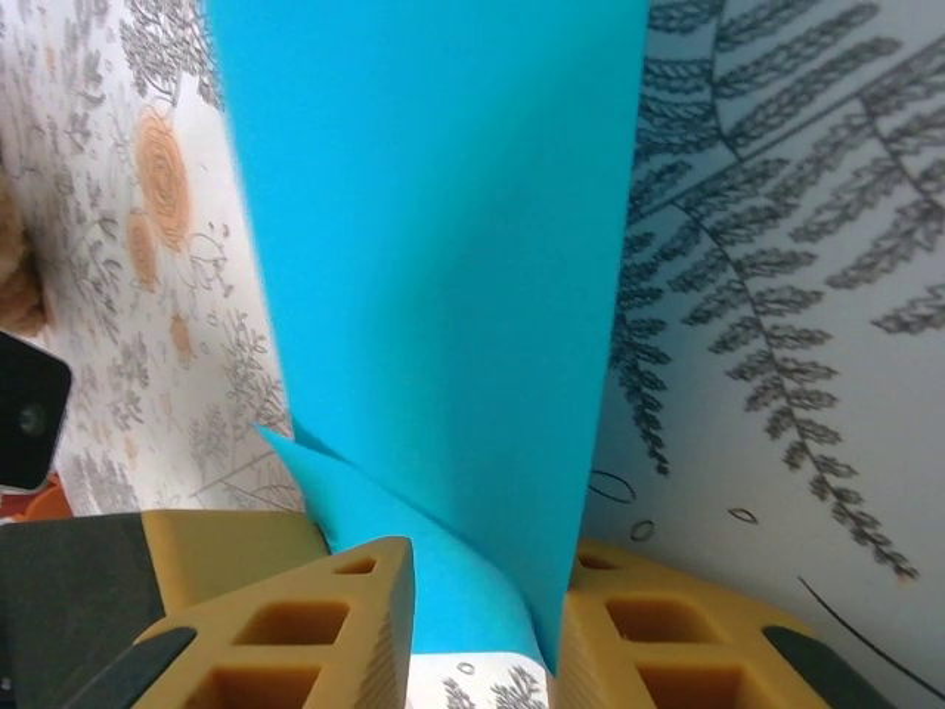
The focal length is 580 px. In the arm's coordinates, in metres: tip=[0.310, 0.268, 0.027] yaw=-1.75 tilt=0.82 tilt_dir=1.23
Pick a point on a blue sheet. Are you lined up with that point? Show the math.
Blue sheet: pixel (434, 148)
Going straight down, the gripper lands at: (492, 556)
Offset right in the image: about -0.011 m
Offset up in the image: about 0.063 m
Image right, in the arm's axes = (cos(yaw), sin(yaw)) = (cos(-1.75), sin(-1.75)) = (-0.178, -0.984)
Image up, in the arm's axes = (-sin(yaw), cos(yaw)) = (0.984, -0.178)
Move = offset right * image right + offset up * image up = -0.011 * (-0.178, -0.984) + 0.063 * (0.984, -0.178) = (0.064, 0.000) m
Goal = tip + move = (0.310, 0.268) + (0.064, 0.000) = (0.374, 0.268) m
Length of the move = sqrt(0.064^2 + 0.000^2) = 0.064 m
Lined up (within 0.02 m)? 0.064 >= 0.02, so no
